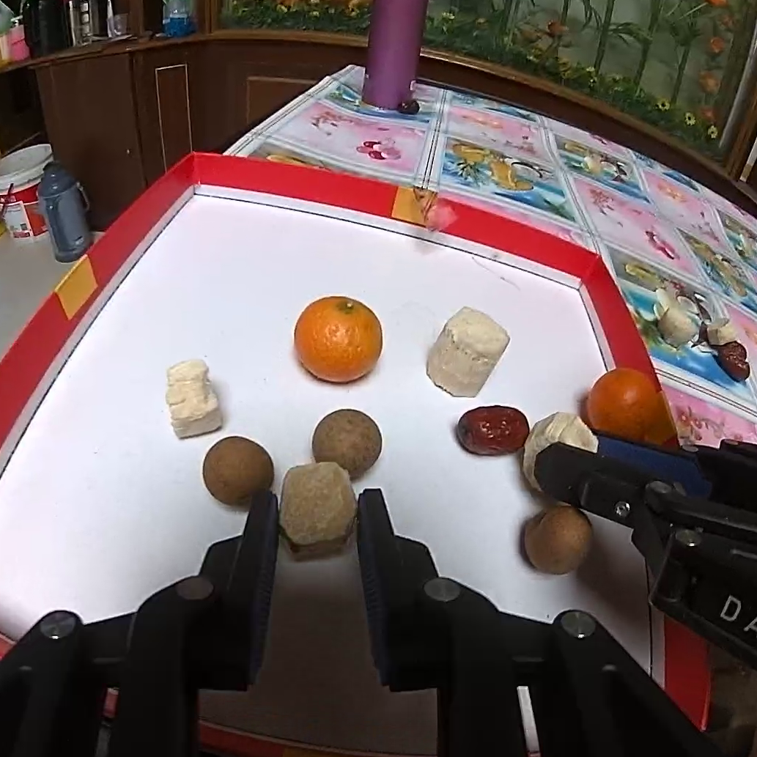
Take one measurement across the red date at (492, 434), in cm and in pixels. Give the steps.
Real span ~ 1.8 cm
Endpoints: (492, 405), (492, 456)
Apparent span = 456 - 405 = 51 px
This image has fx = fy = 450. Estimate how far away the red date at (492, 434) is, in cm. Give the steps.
Distance = focal length * real span / apparent span = 450 * 1.8 / 51 = 15.9 cm
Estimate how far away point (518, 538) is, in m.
0.140
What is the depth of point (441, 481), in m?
0.151
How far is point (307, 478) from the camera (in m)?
0.119
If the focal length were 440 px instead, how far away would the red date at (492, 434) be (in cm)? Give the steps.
Distance = focal length * real span / apparent span = 440 * 1.8 / 51 = 15.5 cm
